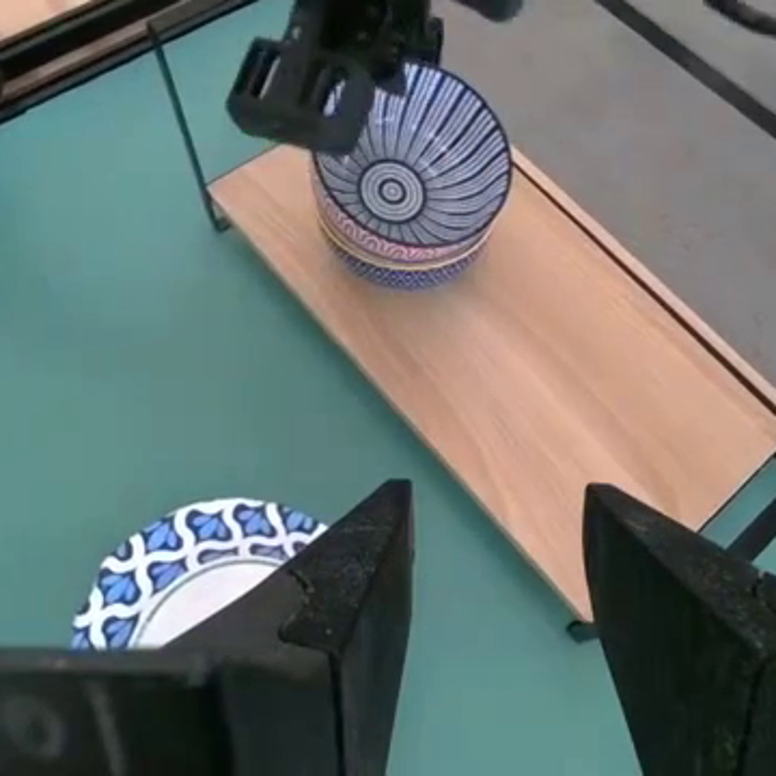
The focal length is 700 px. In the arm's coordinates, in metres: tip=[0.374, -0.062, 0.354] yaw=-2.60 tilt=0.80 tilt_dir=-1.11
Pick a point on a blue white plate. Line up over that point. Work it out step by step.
Blue white plate: pixel (190, 563)
Spot straight below the gripper: (402, 667)
Offset right in the picture ≈ -0.132 m
Offset up in the picture ≈ 0.055 m
Picture right, in the arm's axes = (cos(yaw), sin(yaw)) = (cos(-2.60), sin(-2.60)) = (-0.857, -0.516)
Picture up, in the arm's axes = (-sin(yaw), cos(yaw)) = (0.516, -0.857)
Move = offset right × picture right + offset up × picture up = -0.132 × (-0.857, -0.516) + 0.055 × (0.516, -0.857) = (0.142, 0.021) m
New position = tip + move = (0.374, -0.062) + (0.142, 0.021) = (0.516, -0.041) m
Length of the move = √(0.142² + 0.021²) = 0.144 m
Lined up before the move (within 0.02 m)? 0.144 ≥ 0.02, so no
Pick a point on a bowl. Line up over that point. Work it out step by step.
Bowl: pixel (414, 190)
Spot straight below the gripper: (402, 667)
Offset right in the picture ≈ -0.005 m
Offset up in the picture ≈ 0.276 m
Picture right, in the arm's axes = (cos(yaw), sin(yaw)) = (cos(-2.60), sin(-2.60)) = (-0.857, -0.516)
Picture up, in the arm's axes = (-sin(yaw), cos(yaw)) = (0.516, -0.857)
Move = offset right × picture right + offset up × picture up = -0.005 × (-0.857, -0.516) + 0.276 × (0.516, -0.857) = (0.147, -0.234) m
New position = tip + move = (0.374, -0.062) + (0.147, -0.234) = (0.521, -0.296) m
Length of the move = √(0.147² + (-0.234)²) = 0.276 m
Lined up before the move (within 0.02 m)? 0.276 ≥ 0.02, so no
